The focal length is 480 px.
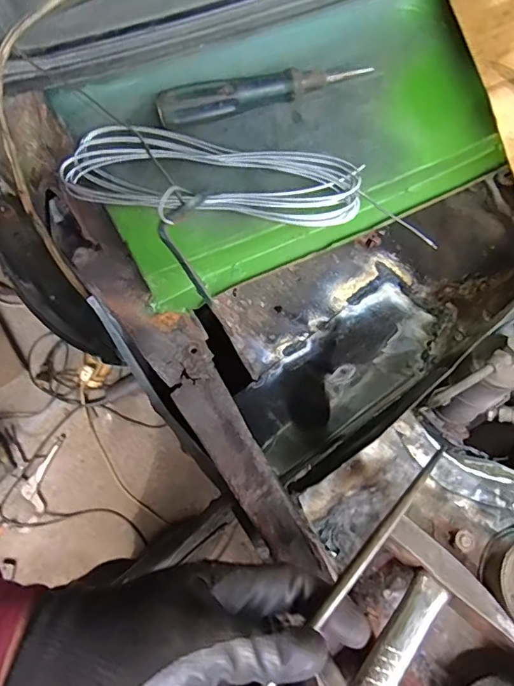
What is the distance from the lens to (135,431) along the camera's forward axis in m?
1.36

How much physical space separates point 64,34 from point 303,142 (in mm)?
194

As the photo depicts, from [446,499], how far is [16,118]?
45.1 cm

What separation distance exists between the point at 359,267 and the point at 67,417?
3.676 ft

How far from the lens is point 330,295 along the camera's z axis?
47.7 cm

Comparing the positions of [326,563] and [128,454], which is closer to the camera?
[326,563]

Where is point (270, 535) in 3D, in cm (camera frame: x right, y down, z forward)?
(0.9, 13.0, 32.6)

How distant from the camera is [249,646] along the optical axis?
0.22 meters

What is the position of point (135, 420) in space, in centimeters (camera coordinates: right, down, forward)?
(-34.4, 22.0, 136.1)

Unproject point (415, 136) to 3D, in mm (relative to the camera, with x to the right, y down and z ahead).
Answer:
(116, -152, 354)

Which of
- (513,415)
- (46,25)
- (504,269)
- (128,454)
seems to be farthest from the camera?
(128,454)

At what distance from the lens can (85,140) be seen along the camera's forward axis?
0.36 metres

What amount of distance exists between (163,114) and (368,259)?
24.2 cm

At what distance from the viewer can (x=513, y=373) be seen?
49.3cm

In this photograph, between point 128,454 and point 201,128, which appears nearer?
point 201,128

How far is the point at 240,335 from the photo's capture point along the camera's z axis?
0.47 m

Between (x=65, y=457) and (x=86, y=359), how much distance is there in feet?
0.91

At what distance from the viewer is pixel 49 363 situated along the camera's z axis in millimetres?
1382

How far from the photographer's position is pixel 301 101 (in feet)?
1.18

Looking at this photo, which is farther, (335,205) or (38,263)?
(38,263)

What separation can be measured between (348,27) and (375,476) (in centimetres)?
34.5

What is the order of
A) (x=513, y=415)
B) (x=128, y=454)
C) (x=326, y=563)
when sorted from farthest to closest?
(x=128, y=454)
(x=513, y=415)
(x=326, y=563)

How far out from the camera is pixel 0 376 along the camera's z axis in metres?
1.39
